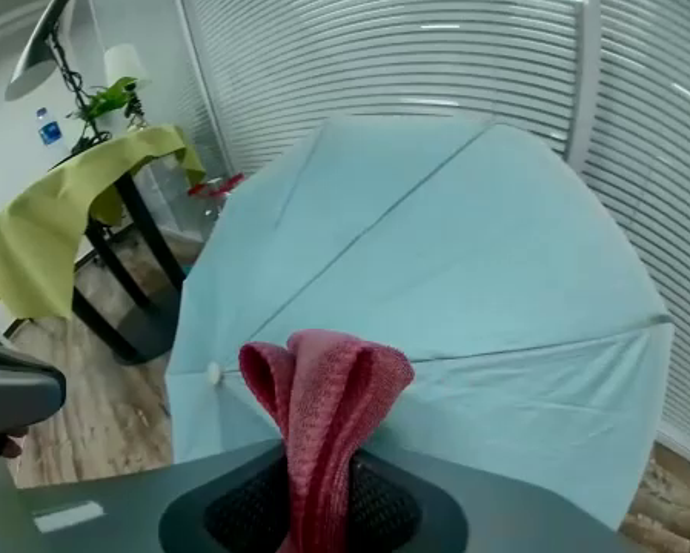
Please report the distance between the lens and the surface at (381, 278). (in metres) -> Around 0.189 m.
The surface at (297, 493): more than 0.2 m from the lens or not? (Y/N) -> N
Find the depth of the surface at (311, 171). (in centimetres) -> The depth is 30.0 cm.
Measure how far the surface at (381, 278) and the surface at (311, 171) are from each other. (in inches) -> The distance is about 7.6 in.
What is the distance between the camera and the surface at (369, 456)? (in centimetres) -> Estimated at 7.1 cm.
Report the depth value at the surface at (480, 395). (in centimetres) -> Looks like 13.4 cm.
